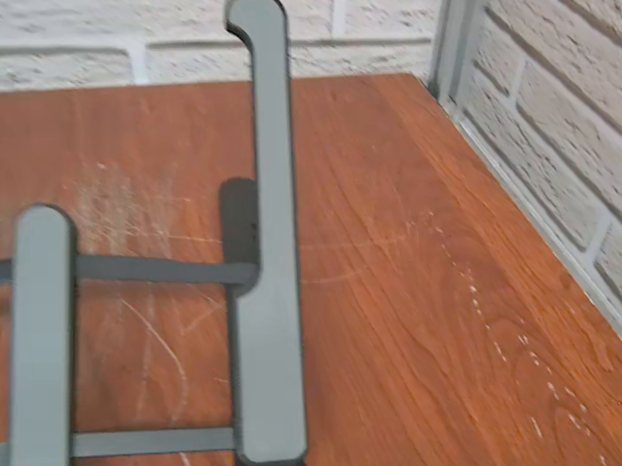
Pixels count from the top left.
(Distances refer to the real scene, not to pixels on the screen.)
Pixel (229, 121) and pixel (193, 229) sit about 5 in from each other.
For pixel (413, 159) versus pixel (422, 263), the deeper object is pixel (413, 159).
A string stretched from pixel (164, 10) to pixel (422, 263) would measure 12 in.
